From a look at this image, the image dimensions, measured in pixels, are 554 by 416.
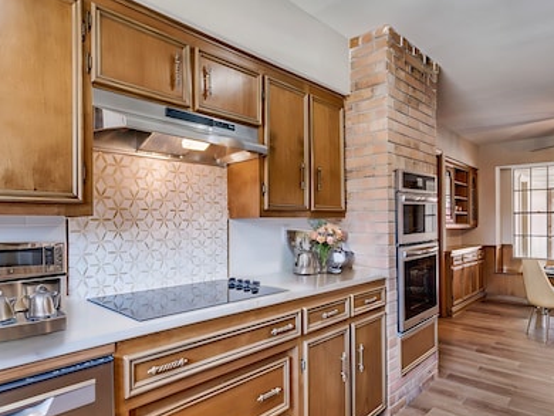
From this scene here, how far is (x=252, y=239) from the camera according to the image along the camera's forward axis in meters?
2.56

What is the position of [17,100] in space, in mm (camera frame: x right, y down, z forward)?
(-906, -372, 1303)

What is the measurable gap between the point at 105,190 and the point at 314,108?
1.45m

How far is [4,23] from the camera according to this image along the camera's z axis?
4.24 ft

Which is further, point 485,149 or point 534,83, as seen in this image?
point 485,149

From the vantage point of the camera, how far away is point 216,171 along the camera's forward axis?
2.36 meters

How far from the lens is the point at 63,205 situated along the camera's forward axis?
141 centimetres

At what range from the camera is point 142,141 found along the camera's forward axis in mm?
1763

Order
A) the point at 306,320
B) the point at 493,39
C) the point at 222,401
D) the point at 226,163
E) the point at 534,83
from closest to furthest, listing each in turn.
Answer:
the point at 222,401 → the point at 306,320 → the point at 226,163 → the point at 493,39 → the point at 534,83

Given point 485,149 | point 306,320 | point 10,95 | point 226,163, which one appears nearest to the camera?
point 10,95

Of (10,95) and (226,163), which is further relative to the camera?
(226,163)

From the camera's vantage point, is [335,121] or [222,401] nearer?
[222,401]

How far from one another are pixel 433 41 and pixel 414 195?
1.20 meters

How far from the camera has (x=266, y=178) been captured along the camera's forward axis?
2188 millimetres

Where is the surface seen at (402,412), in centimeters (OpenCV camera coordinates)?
(90, 147, 258)

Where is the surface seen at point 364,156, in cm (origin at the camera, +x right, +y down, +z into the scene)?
(63, -36, 270)

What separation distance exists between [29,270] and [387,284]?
2.09 meters

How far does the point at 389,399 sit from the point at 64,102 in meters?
2.60

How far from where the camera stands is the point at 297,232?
9.13ft

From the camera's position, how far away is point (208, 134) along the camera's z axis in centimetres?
178

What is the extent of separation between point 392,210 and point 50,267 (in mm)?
2073

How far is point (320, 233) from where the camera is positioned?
8.32ft

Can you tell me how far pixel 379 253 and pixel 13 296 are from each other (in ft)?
6.89
